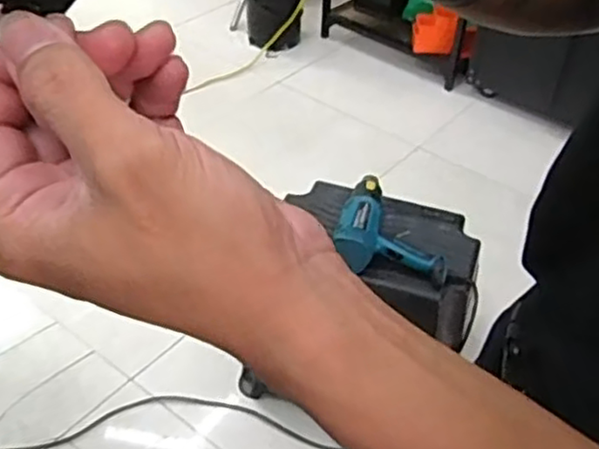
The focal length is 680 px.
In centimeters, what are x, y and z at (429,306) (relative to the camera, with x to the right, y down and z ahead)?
(22.1, 13.9, 114.5)

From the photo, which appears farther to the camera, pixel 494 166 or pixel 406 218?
pixel 494 166

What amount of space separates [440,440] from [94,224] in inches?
4.45

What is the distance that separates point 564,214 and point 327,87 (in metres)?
2.03

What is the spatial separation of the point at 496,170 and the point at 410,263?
97.1cm

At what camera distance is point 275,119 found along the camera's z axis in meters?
2.15

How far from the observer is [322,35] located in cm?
259.3

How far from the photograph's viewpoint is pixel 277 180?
1.95 meters

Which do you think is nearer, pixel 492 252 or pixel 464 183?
pixel 492 252

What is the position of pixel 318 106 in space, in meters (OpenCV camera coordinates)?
(0.063, -0.380, 2.205)

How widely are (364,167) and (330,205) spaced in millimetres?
744

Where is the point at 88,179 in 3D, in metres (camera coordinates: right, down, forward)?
(-0.053, -0.011, 0.174)

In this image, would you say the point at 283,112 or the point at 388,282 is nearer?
the point at 388,282

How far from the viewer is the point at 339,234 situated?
1.15 m

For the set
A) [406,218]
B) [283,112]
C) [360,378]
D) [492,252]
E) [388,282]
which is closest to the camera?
[360,378]

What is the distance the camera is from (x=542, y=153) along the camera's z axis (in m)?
2.08

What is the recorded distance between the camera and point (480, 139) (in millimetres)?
2134

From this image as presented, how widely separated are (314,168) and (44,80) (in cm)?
183.2

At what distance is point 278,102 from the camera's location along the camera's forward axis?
225.1 centimetres

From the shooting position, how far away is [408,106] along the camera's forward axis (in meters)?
2.23

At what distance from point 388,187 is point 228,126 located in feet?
1.76

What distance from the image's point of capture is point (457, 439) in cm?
19.5

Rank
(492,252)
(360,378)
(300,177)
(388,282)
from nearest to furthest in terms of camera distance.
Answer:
(360,378) → (388,282) → (492,252) → (300,177)
